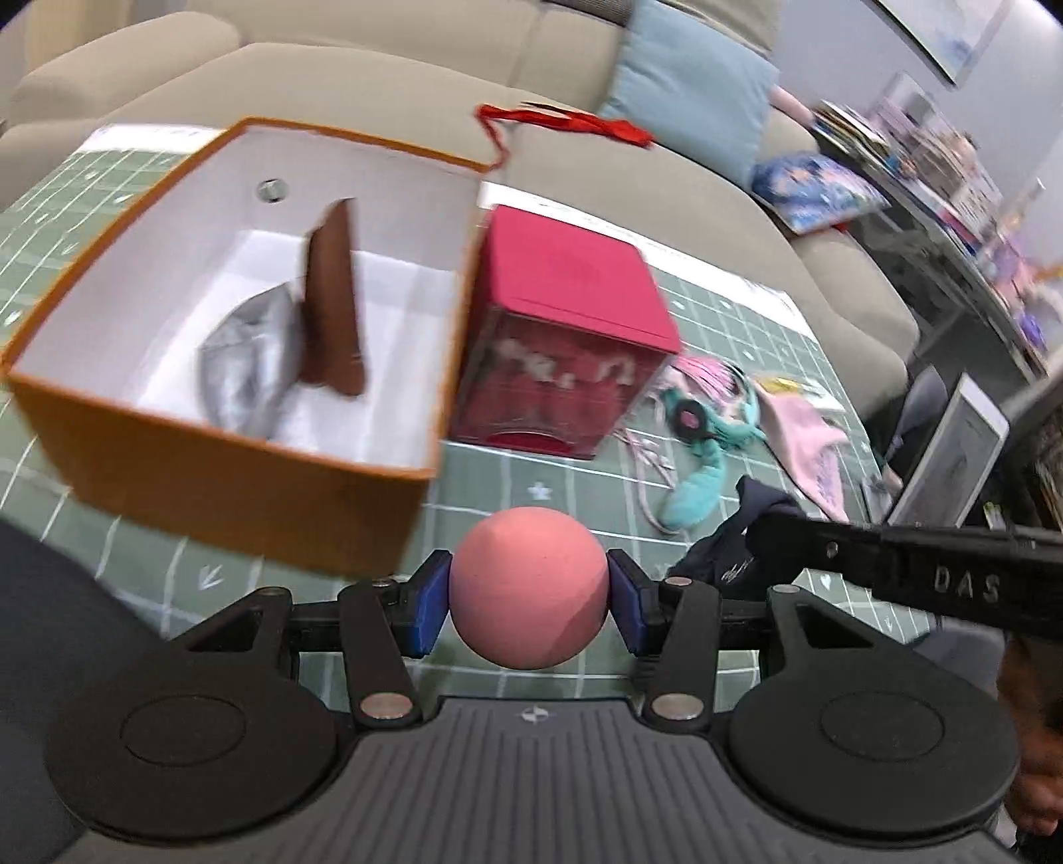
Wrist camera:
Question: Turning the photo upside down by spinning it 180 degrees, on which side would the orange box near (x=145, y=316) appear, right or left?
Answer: right

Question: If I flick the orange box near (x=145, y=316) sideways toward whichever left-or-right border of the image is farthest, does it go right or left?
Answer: right

